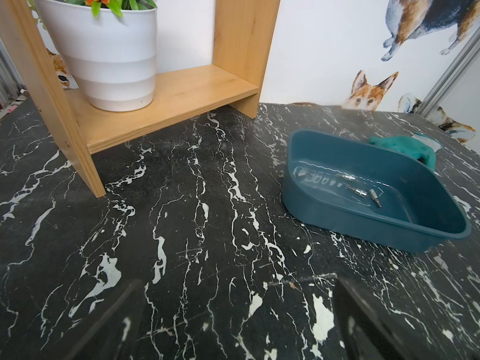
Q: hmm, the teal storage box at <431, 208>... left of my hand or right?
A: right
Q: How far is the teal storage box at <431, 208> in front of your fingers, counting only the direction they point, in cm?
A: 19.5 cm
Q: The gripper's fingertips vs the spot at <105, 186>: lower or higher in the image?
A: lower
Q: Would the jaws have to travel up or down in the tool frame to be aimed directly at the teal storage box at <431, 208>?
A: down
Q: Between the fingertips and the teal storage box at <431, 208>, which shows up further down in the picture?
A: the fingertips
